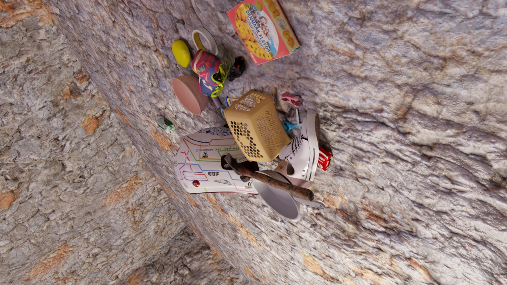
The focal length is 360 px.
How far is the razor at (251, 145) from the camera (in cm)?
119.3
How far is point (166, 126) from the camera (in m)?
1.836
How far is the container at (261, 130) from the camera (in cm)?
104.2
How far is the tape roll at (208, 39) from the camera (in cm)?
106.7
